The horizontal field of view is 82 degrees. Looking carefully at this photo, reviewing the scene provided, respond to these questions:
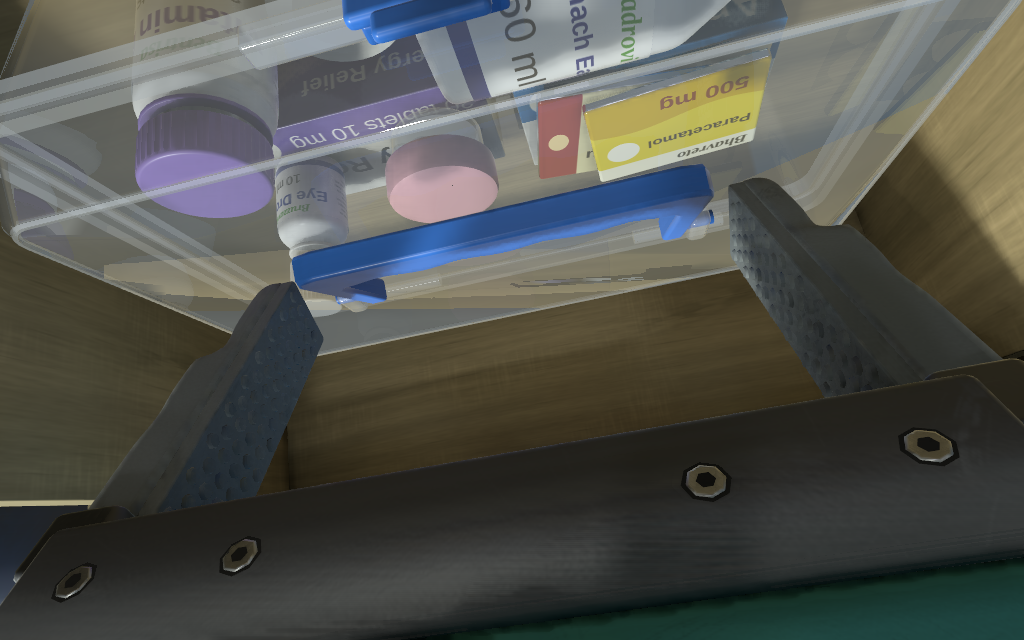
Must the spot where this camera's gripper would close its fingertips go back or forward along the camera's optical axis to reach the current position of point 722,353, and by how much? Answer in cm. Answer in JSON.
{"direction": "forward", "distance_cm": 22.1}

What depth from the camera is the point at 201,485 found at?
10.4 centimetres

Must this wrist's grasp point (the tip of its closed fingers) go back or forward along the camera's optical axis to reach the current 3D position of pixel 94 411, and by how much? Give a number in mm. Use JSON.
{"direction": "forward", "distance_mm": 110}

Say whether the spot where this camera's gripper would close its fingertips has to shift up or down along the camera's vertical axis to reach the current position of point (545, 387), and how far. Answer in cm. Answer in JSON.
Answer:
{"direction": "down", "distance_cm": 5.8}

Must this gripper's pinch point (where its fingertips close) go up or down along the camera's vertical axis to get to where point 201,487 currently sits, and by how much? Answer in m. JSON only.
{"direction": "down", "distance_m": 0.043}

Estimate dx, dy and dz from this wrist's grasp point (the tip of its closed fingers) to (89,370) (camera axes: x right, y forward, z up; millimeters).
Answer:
(-190, 112, -36)

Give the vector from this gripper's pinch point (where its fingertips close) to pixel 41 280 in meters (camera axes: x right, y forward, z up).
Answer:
(-0.200, 0.098, 0.003)

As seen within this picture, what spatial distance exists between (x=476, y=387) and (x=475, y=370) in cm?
1.2

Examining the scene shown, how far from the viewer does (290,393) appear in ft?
0.461

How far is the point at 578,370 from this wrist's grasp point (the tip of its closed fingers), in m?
0.244

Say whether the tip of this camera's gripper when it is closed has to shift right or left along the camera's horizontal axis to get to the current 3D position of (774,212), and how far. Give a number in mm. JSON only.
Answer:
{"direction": "right", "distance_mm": 55}

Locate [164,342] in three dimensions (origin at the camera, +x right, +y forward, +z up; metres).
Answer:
(-0.186, 0.314, -0.012)

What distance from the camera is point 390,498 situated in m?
0.066

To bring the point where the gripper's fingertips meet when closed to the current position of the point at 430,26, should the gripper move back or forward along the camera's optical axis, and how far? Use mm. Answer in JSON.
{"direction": "back", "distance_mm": 49}

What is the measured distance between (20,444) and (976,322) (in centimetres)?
42.5

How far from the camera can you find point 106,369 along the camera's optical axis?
10.76 inches

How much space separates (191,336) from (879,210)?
0.413m

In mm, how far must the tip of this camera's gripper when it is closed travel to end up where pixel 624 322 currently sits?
251

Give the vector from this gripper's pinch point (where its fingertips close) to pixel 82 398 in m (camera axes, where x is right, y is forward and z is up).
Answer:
(-0.188, 0.106, -0.048)

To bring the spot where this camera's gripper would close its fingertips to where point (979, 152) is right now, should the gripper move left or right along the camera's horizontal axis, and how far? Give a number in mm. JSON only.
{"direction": "right", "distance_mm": 209}
